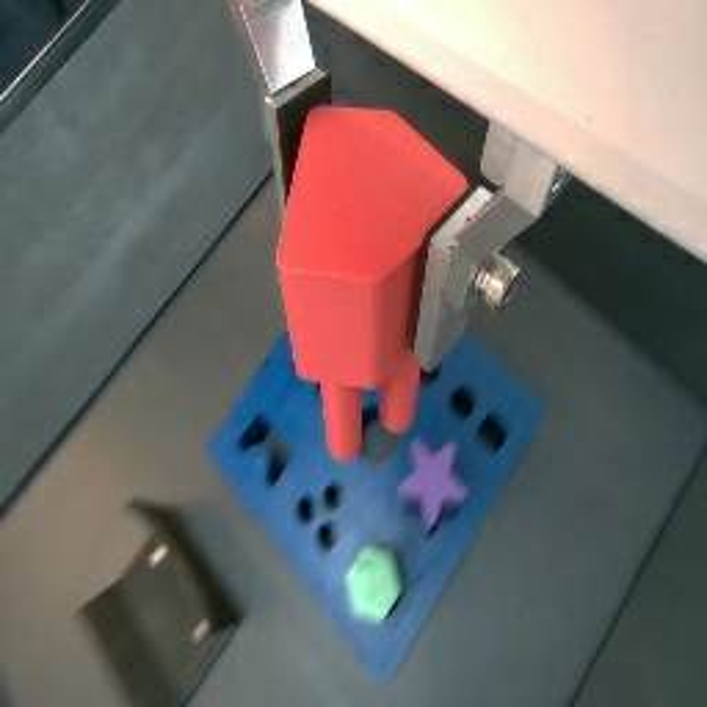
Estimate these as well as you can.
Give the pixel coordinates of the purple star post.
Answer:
(434, 479)
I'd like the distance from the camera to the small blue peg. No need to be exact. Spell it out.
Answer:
Small blue peg not found
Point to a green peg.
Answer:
(376, 578)
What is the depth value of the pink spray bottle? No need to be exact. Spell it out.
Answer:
Pink spray bottle not visible
